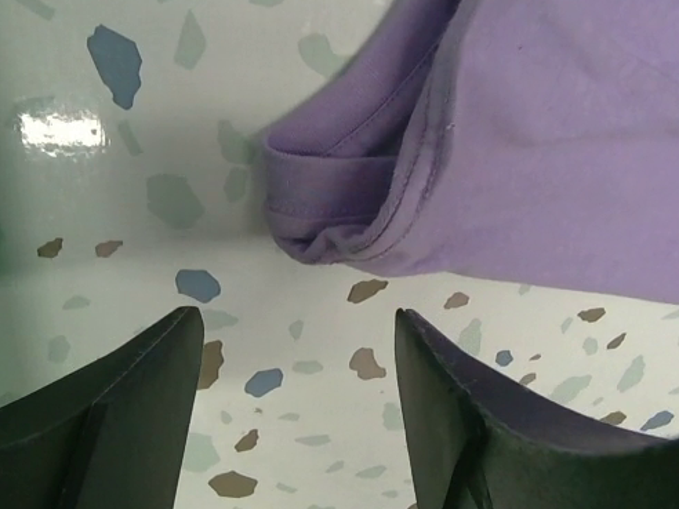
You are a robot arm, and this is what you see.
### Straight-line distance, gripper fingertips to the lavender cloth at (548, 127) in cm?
10.5

